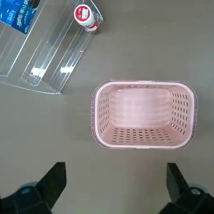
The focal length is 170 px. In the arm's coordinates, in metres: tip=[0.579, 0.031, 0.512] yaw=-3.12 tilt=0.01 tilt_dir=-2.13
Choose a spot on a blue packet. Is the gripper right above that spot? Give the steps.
Blue packet: pixel (11, 13)
Where the gripper would land: (125, 107)
Gap right in the picture ≈ -0.246 m
Gap up in the picture ≈ 0.236 m
Picture right, in the arm's axes = (cos(yaw), sin(yaw)) = (cos(-3.12), sin(-3.12)) = (-1.000, -0.022)
Picture up, in the arm's axes = (-sin(yaw), cos(yaw)) = (0.022, -1.000)
Move = gap right * picture right + gap up * picture up = -0.246 * (-1.000, -0.022) + 0.236 * (0.022, -1.000) = (0.251, -0.231) m
Goal = tip + move = (0.579, 0.031) + (0.251, -0.231) = (0.830, -0.200) m
Length of the move = sqrt(0.251^2 + (-0.231)^2) = 0.341 m
Lined up (within 0.02 m)? 0.341 >= 0.02, so no
